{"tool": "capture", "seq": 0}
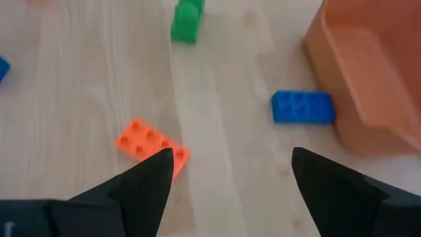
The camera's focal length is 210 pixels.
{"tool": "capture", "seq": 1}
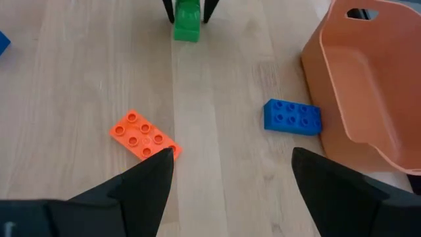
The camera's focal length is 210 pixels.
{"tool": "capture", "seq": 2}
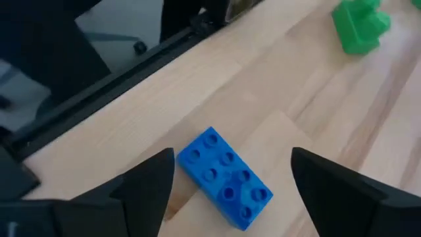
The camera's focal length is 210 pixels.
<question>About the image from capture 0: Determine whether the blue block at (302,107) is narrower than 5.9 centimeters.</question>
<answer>Yes.</answer>
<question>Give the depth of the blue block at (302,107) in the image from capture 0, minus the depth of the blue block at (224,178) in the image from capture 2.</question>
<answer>8.9 centimeters.</answer>
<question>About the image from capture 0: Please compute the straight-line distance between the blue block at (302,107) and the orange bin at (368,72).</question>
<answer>About 13.5 centimeters.</answer>
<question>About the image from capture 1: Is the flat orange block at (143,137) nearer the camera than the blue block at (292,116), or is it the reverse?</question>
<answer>The flat orange block.</answer>
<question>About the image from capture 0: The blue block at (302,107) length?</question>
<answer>About 6.7 centimeters.</answer>
